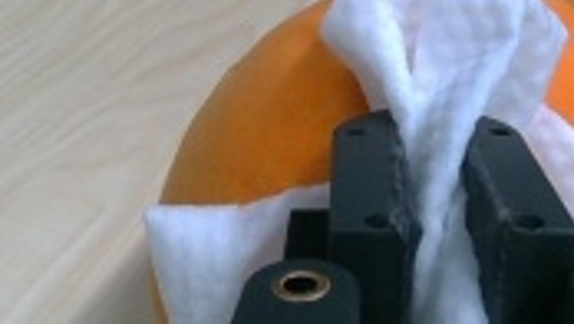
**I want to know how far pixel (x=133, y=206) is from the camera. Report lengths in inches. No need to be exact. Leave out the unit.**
10

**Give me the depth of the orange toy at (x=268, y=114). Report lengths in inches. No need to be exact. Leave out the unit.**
5

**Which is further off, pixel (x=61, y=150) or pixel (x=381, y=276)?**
pixel (x=61, y=150)

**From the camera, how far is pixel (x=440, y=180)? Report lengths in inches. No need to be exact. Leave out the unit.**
4

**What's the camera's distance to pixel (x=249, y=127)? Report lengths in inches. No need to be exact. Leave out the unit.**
5

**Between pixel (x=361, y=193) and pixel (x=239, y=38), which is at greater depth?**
pixel (x=239, y=38)

